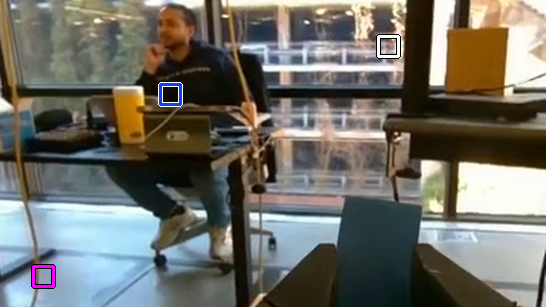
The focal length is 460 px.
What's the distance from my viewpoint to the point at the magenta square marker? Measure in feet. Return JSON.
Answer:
{"estimate_ft": 8.4}
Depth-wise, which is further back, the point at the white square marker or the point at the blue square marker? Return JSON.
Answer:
{"estimate": "point at the white square marker"}
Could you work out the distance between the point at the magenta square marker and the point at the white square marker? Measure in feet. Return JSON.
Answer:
{"estimate_ft": 7.8}
